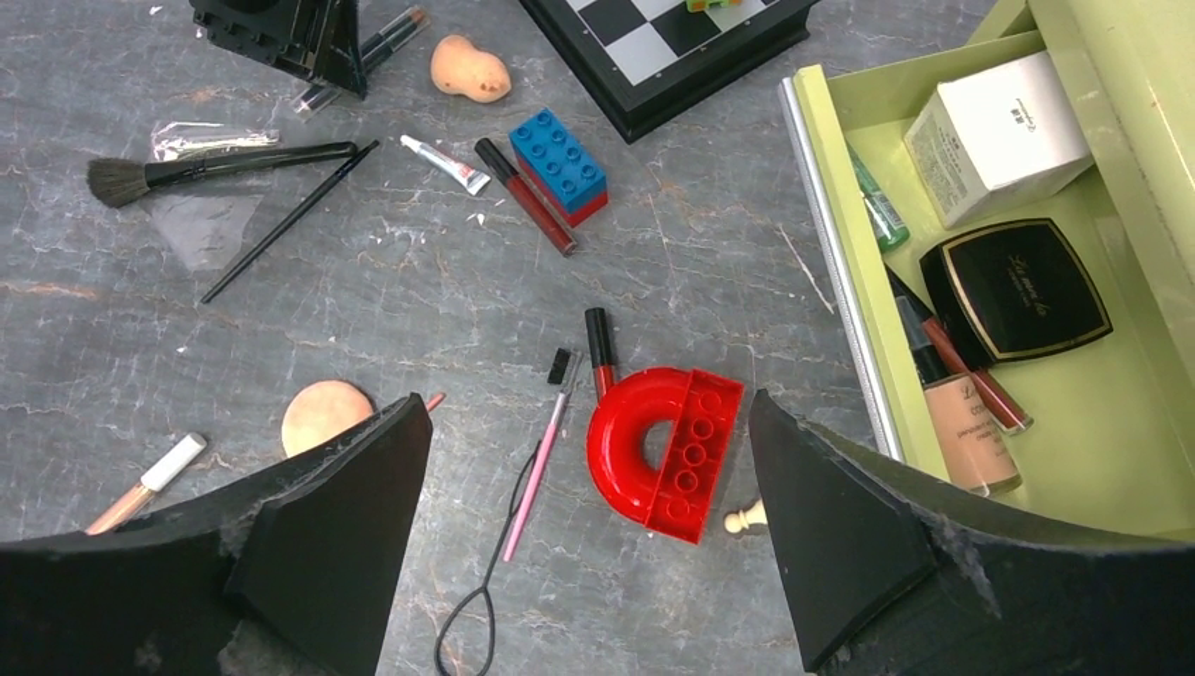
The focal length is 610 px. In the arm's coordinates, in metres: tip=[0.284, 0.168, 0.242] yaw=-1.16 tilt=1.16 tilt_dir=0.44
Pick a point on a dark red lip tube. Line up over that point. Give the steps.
Dark red lip tube: pixel (603, 359)
Going straight down, the gripper lands at: (614, 468)
Error right in the picture ≈ -0.006 m
Error up in the picture ≈ 0.067 m
Picture right, in the arm's axes = (cos(yaw), sin(yaw)) = (cos(-1.16), sin(-1.16)) = (0.399, -0.917)
Picture up, in the arm's axes = (-sin(yaw), cos(yaw)) = (0.917, 0.399)
Move = error right × picture right + error up × picture up = -0.006 × (0.399, -0.917) + 0.067 × (0.917, 0.399) = (0.059, 0.032) m
Target = tip + move = (0.284, 0.168) + (0.059, 0.032) = (0.343, 0.200) m
Distance to move = √(0.059² + 0.032²) = 0.067 m
Lined up before moving (within 0.02 m)? 0.067 ≥ 0.02, so no
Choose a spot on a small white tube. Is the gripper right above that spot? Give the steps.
Small white tube: pixel (454, 168)
Going straight down, the gripper lands at: (614, 468)
Error right in the picture ≈ -0.108 m
Error up in the picture ≈ 0.204 m
Picture right, in the arm's axes = (cos(yaw), sin(yaw)) = (cos(-1.16), sin(-1.16)) = (0.399, -0.917)
Picture up, in the arm's axes = (-sin(yaw), cos(yaw)) = (0.917, 0.399)
Move = error right × picture right + error up × picture up = -0.108 × (0.399, -0.917) + 0.204 × (0.917, 0.399) = (0.144, 0.180) m
Target = tip + move = (0.284, 0.168) + (0.144, 0.180) = (0.428, 0.348) m
Distance to move = √(0.144² + 0.180²) = 0.231 m
Lined up (within 0.02 m)? 0.231 ≥ 0.02, so no
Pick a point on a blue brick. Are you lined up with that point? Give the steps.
Blue brick: pixel (550, 148)
Going straight down, the gripper lands at: (614, 468)
Error right in the picture ≈ -0.038 m
Error up in the picture ≈ 0.198 m
Picture right, in the arm's axes = (cos(yaw), sin(yaw)) = (cos(-1.16), sin(-1.16)) = (0.399, -0.917)
Picture up, in the arm's axes = (-sin(yaw), cos(yaw)) = (0.917, 0.399)
Move = error right × picture right + error up × picture up = -0.038 × (0.399, -0.917) + 0.198 × (0.917, 0.399) = (0.166, 0.114) m
Target = tip + move = (0.284, 0.168) + (0.166, 0.114) = (0.450, 0.282) m
Distance to move = √(0.166² + 0.114²) = 0.201 m
Lined up (within 0.02 m)? 0.201 ≥ 0.02, so no
